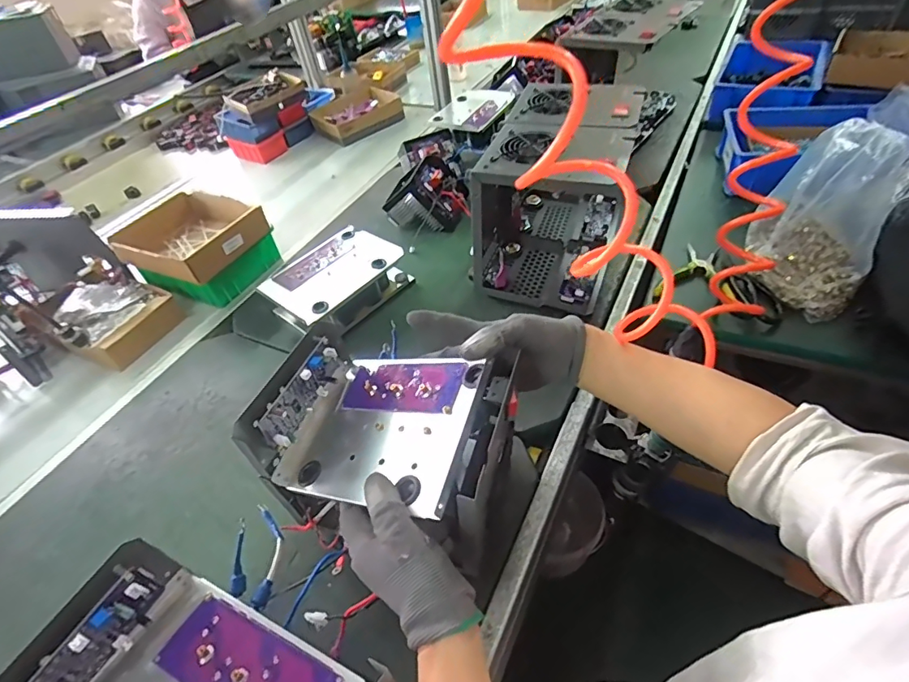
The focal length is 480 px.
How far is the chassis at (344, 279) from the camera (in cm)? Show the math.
Opposite edges: (286, 322), (400, 246)
True span ≈ 22.5 cm
Span in pixels = √((400 - 286)² + (322 - 246)²) = 137 px
Depth = focal length · true span / span in pixels = 480 · 22.5 / 137 = 78.8 cm
